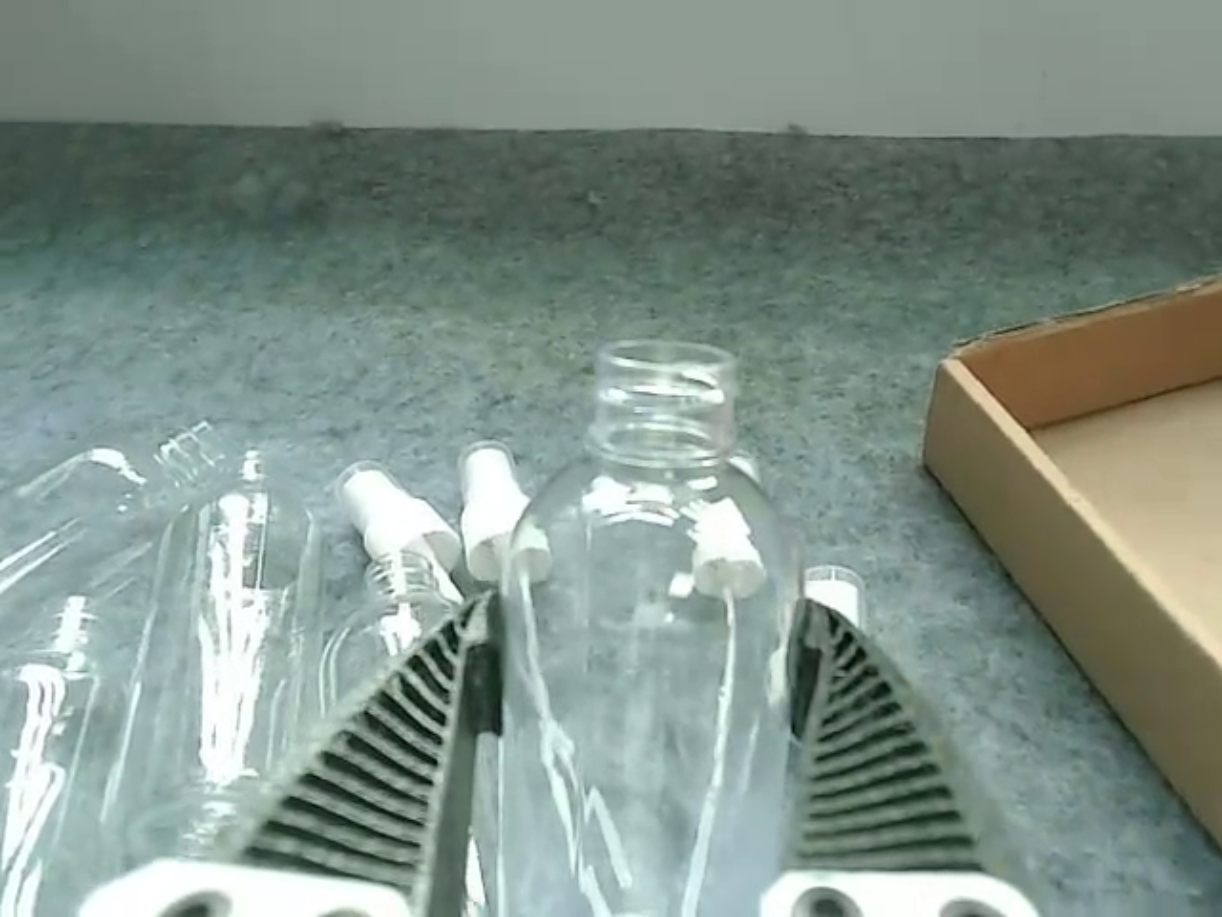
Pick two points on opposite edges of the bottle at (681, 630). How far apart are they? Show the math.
Physical size ≈ 3.9 cm
Endpoints: (504, 628), (783, 632)
Apparent size = √((783 - 504)² + (632 - 628)²) = 279 px
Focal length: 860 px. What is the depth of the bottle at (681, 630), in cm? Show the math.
Depth = focal length · physical size / apparent size = 860 · 3.9 / 279 = 12.0 cm
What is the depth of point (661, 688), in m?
0.12
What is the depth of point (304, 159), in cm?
44.1
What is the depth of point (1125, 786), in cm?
19.4
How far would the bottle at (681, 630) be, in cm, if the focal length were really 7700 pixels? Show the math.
Depth = focal length · physical size / apparent size = 7700 · 3.9 / 279 = 107.6 cm
